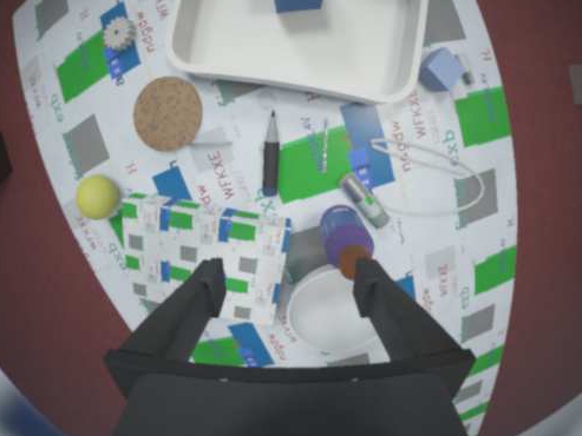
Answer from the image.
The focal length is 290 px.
Q1. dist the bottle located at x=345, y=238 to the spot at pixel x=222, y=255? Use cm. Leave out the unit.
A1. 14.0

Q2. Could you work out the distance between the coin located at x=266, y=99 and the book located at x=196, y=236? Use cm. Leave out the unit.
A2. 16.7

Q3. I'm checking: the book located at x=196, y=236 further than 80 cm from the camera?
A3. no

Q4. Need depth of the bottle located at x=345, y=238 from the camera. Use cm. Leave out the unit.
A4. 25.3

Q5. In terms of distance to the camera, which is greater: the bowl located at x=327, y=312 or the battery located at x=364, y=200?
A5. bowl

Q6. What depth would a depth sensor at the camera report for the marker located at x=270, y=159? Use cm. Leave out the unit.
A6. 29.2

Q7. i need the depth for the coin located at x=266, y=99
Use cm. Leave out the unit.
A7. 28.5

